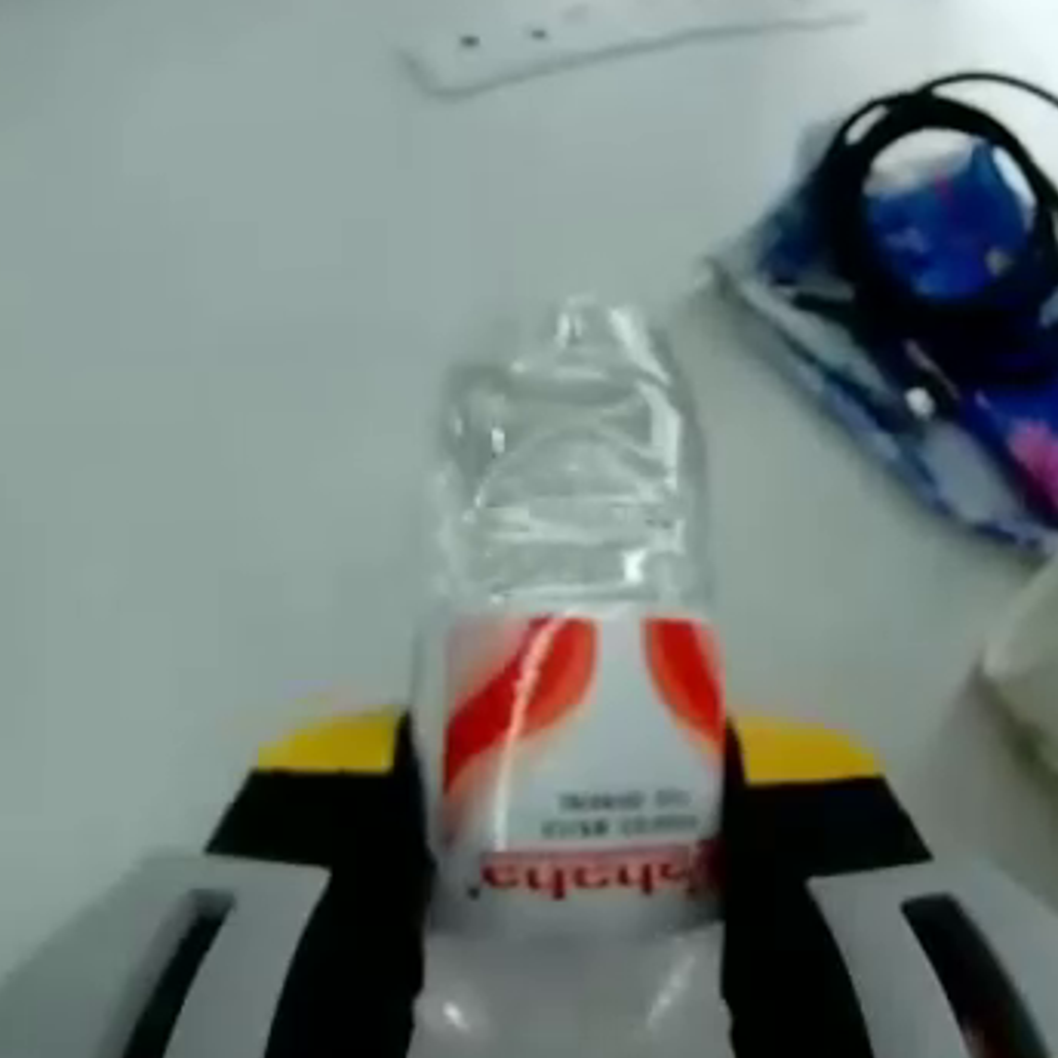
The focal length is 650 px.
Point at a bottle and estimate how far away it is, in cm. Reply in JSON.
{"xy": [567, 702], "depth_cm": 8.6}
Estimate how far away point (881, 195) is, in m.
0.19
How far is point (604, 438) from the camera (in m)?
0.12
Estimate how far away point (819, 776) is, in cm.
7.9
